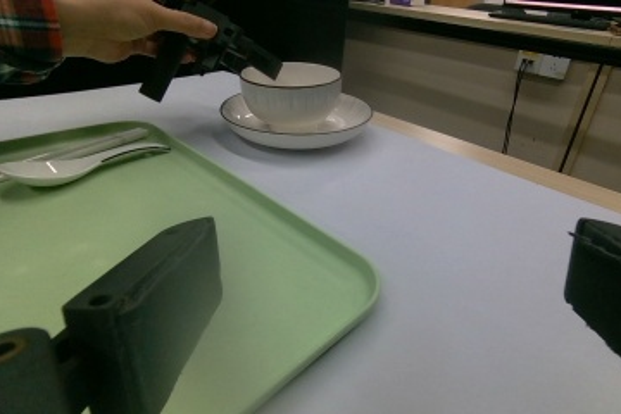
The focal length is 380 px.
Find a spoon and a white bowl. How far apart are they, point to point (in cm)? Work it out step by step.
Spoon: pixel (50, 173), depth ≈ 30.9 cm
White bowl: pixel (294, 99), depth ≈ 38.5 cm
Gap across the image ≈ 20.7 cm
Depth gap = 38.5 − 30.9 = 7.6 cm
Straight-line distance = √(gap across the image² + depth gap²) = √(20.7² + 7.6²) = 22.1 cm
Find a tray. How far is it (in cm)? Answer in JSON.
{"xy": [301, 283], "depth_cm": 24.0}
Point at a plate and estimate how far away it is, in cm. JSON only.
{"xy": [256, 128], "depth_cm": 42.4}
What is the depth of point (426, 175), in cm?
39.1
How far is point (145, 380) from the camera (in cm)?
6.2
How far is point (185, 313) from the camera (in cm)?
7.5
